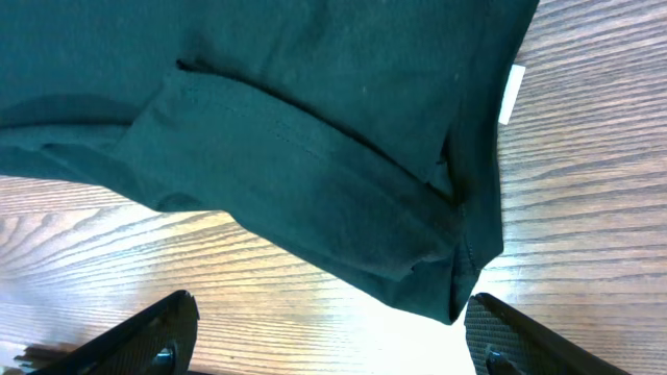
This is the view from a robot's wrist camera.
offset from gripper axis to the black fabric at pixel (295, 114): 0.02 meters left and 0.03 meters up
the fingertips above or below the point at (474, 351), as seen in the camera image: above
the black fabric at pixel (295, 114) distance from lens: 0.19 meters
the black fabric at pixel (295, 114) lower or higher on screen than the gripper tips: higher
